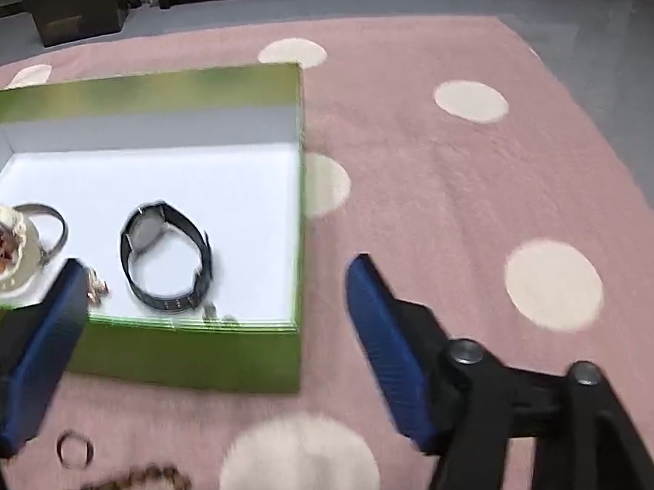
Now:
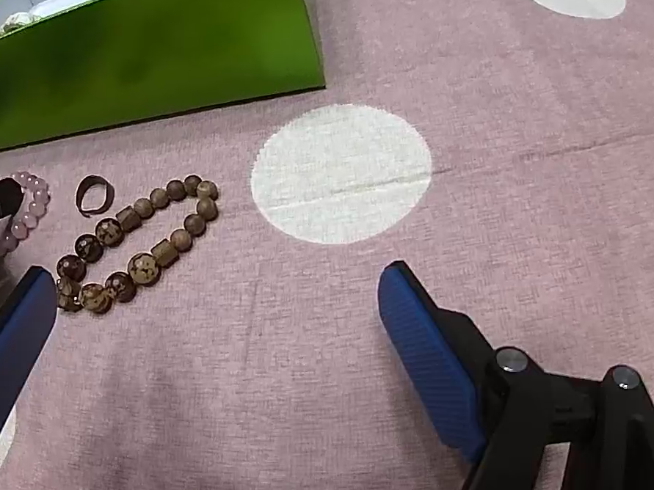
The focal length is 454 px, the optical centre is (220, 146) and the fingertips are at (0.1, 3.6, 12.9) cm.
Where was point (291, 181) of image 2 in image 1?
[256, 486]
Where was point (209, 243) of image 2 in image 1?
out of view
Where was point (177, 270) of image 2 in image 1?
out of view
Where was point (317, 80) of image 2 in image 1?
[293, 387]
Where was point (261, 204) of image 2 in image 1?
out of view
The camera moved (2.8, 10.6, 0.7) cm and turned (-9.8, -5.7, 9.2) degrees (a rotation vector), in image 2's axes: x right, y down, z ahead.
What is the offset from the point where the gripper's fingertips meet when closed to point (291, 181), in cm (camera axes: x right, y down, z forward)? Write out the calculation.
Same point in image 1: (256, 486)
Lens distortion: too large to triangulate
Depth ≈ 17.8 cm
Right of the camera = (x − centre x) × depth / focal length = (291 − 220) × 17.8 / 454 = 2.8 cm
Down from the camera = (y − centre y) × depth / focal length = (181 − 146) × 17.8 / 454 = 1.4 cm
Offset = (right, down, depth) − fingertips = (2.8, 1.4, 17.8) − (0.1, 3.6, 12.9) = (2.7, -2.2, 4.9) cm
Between the fingers? no
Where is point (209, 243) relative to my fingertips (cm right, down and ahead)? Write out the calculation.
Same point in image 1: out of view, so can't triangulate
Depth ≈ 17.2 cm
Right of the camera = (x − centre x) × depth / focal length = (209 − 220) × 17.2 / 454 = -0.4 cm
Down from the camera = (y − centre y) × depth / focal length = (243 − 146) × 17.2 / 454 = 3.7 cm
Offset = (right, down, depth) − fingertips = (-0.4, 3.7, 17.2) − (0.1, 3.6, 12.9) = (-0.5, 0.1, 4.3) cm
Between the fingers? no
